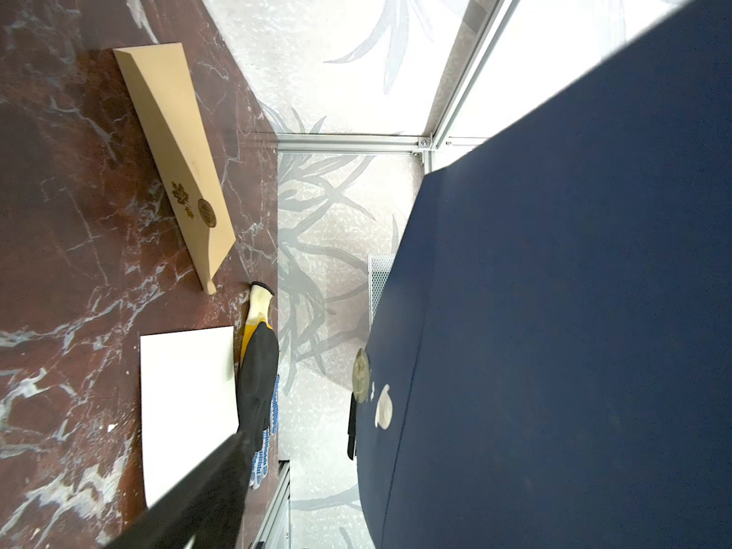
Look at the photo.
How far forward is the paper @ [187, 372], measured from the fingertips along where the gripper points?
17.9 cm
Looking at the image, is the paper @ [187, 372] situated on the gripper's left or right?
Left
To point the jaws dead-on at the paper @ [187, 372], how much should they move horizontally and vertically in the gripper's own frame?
20.9 cm left and 14.3 cm down
